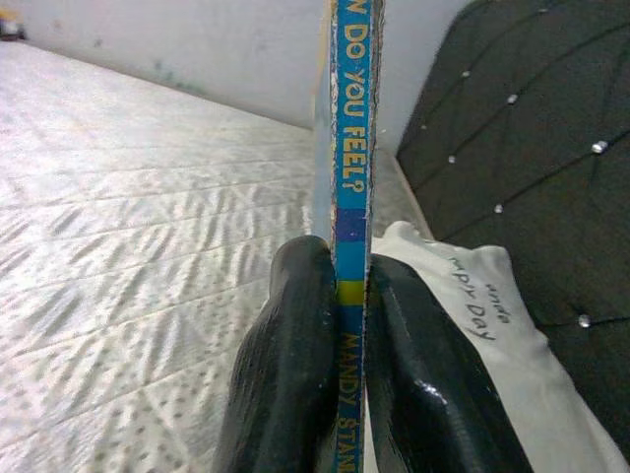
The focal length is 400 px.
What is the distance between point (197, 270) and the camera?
24.82 inches

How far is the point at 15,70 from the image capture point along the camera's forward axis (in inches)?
40.57

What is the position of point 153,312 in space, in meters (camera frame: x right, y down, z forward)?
(-0.224, 0.104, 0.535)

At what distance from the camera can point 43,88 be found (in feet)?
3.279

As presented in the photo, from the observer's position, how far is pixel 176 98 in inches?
48.25

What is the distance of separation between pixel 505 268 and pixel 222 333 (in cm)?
44.8

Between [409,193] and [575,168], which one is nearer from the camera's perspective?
[575,168]

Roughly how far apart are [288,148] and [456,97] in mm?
475

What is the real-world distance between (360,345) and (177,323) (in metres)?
0.501

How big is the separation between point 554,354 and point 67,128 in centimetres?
101.6

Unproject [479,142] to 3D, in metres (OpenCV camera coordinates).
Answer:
(0.347, -0.202, 0.861)

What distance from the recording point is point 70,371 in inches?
17.20

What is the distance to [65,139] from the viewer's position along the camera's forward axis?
831 millimetres

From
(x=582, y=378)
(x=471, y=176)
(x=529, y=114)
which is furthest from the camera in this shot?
(x=471, y=176)

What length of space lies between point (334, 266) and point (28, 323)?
528mm

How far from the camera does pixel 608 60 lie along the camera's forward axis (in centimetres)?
58.5

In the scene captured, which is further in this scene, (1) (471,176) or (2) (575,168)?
(1) (471,176)

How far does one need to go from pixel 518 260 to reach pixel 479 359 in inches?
26.13

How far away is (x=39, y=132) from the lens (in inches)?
32.38

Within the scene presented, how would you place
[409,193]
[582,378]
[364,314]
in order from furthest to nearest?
1. [409,193]
2. [582,378]
3. [364,314]

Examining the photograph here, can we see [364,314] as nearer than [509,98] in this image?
Yes

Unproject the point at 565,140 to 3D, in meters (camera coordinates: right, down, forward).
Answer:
(0.386, -0.150, 0.623)

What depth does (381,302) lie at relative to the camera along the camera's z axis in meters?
0.076
